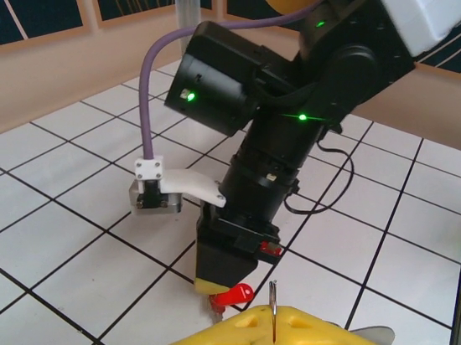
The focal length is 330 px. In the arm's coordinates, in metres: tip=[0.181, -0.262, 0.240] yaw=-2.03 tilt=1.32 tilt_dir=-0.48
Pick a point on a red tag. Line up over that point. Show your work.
Red tag: at (240, 293)
Spot straight below the gripper: below the image
Offset right in the image ≈ -0.010 m
Offset up in the image ≈ 0.148 m
Image right, in the arm's axes = (cos(yaw), sin(yaw)) = (cos(-2.03), sin(-2.03)) = (-0.443, -0.896)
Image up, in the arm's axes = (-sin(yaw), cos(yaw)) = (0.896, -0.443)
Move = offset right × image right + offset up × image up = -0.010 × (-0.443, -0.896) + 0.148 × (0.896, -0.443) = (0.137, -0.057) m
New position = tip + move = (0.181, -0.262) + (0.137, -0.057) = (0.318, -0.319) m
Length of the move = √(0.137² + (-0.057)²) = 0.148 m
Lined up already (within 0.02 m)? 0.148 ≥ 0.02, so no
